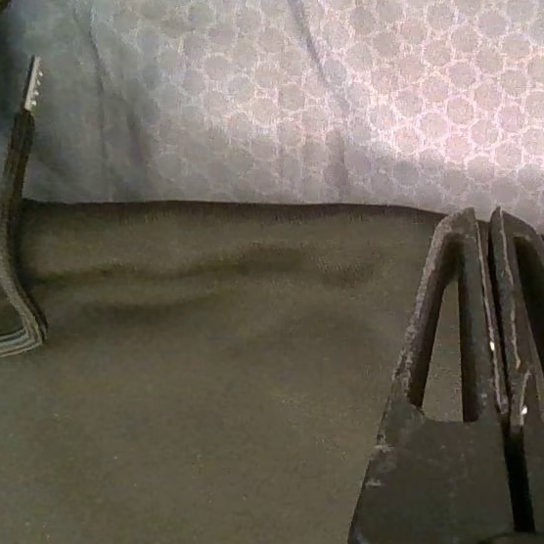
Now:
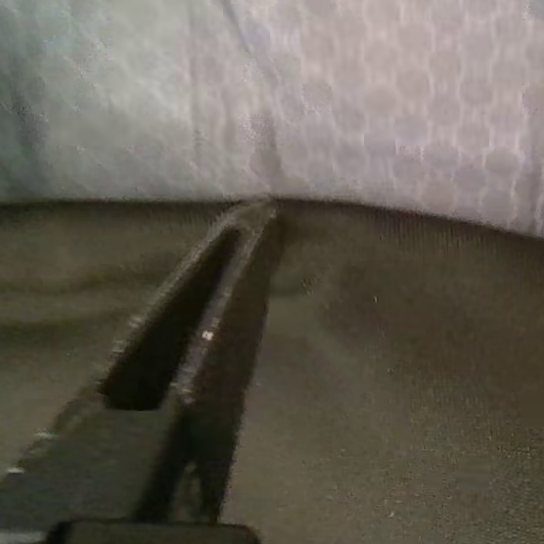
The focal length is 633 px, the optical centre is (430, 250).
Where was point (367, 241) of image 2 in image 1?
[421, 238]
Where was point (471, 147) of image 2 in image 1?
[506, 164]
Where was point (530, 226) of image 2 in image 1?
out of view
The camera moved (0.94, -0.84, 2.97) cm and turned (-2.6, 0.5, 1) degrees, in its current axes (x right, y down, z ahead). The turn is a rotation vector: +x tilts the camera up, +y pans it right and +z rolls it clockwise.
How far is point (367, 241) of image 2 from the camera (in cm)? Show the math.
Match in image 1: (421, 238)
Lens distortion: small
Corrected for the turn = (421, 238) rotated by (2.6, -0.5, -1) degrees = (415, 209)
Shift in x = 415 - 367 = 48 px
Pixels from centre = 415 - 430 = -15 px
Depth = (focal length * move right - pixels from centre * move ahead) / shift = (633 * 0.94 - (-15) * 2.97) / 48 = (595.02 - (-44.55)) / 48 = 639.57 / 48 = 13.3 cm
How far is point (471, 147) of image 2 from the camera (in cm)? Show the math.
Match in image 1: (506, 164)
Lens distortion: small
Corrected for the turn = (506, 164) rotated by (2.6, -0.5, -1) degrees = (499, 133)
Shift in x = 499 - 471 = 28 px
Pixels from centre = 499 - 430 = 69 px
Depth = (focal length * move right - pixels from centre * move ahead) / shift = (633 * 0.94 - 69 * 2.97) / 28 = (595.02 - 204.93) / 28 = 390.09 / 28 = 13.9 cm
